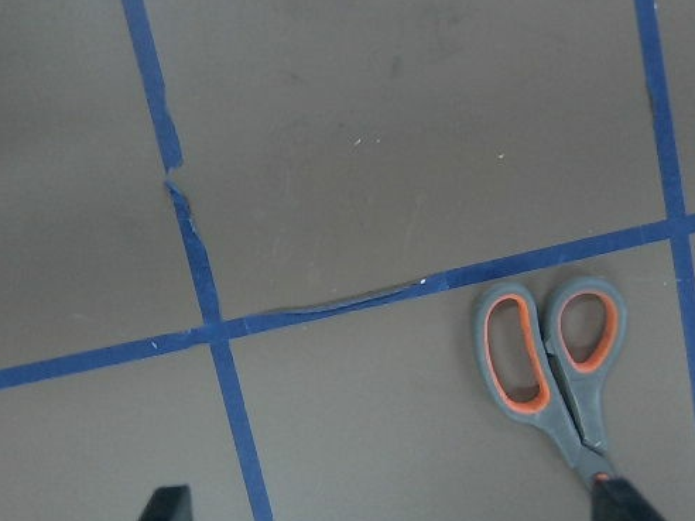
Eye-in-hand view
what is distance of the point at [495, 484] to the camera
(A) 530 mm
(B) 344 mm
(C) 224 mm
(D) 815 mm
(B)
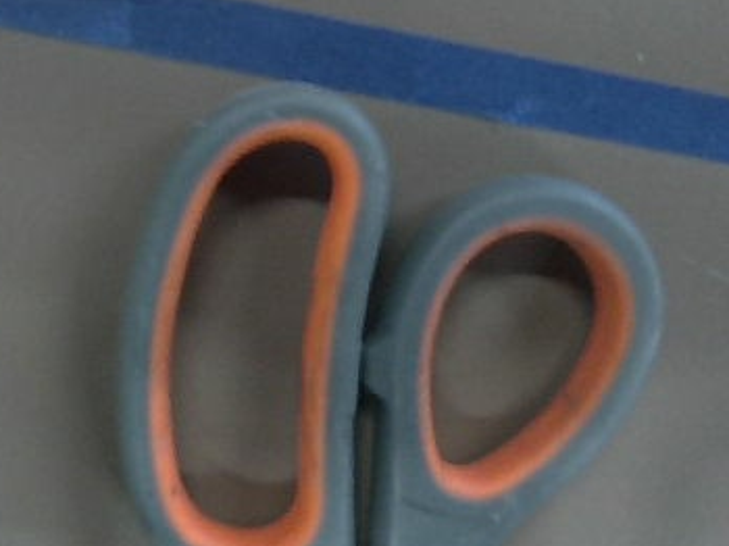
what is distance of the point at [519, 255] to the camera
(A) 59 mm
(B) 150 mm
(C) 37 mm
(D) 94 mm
(B)
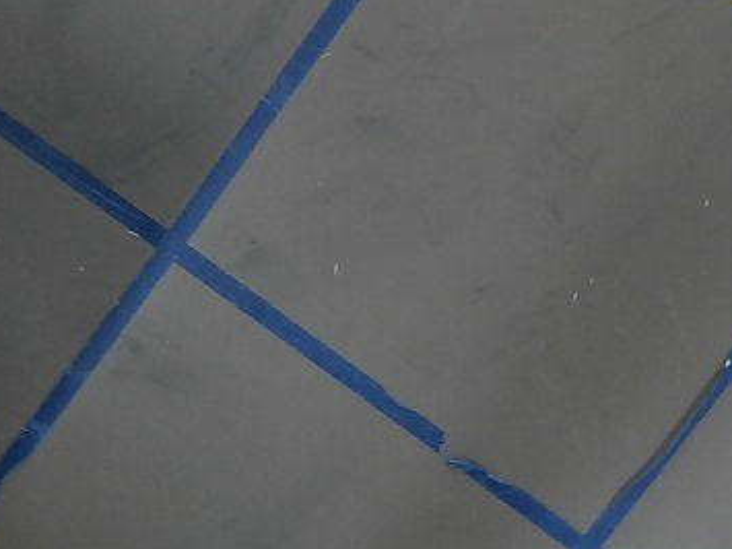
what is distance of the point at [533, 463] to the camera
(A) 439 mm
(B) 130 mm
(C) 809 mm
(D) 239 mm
(A)
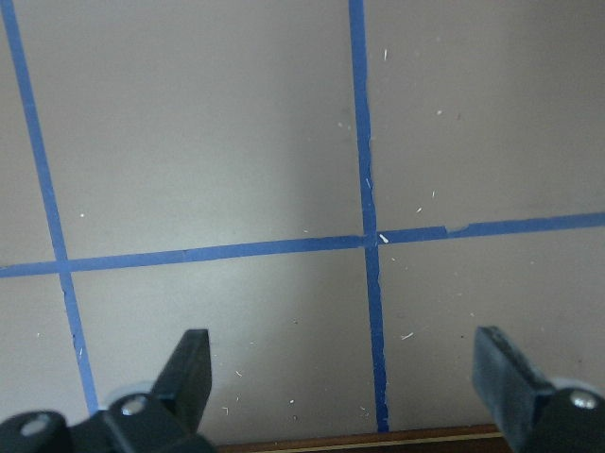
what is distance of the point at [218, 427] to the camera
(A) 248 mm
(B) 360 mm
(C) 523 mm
(B)
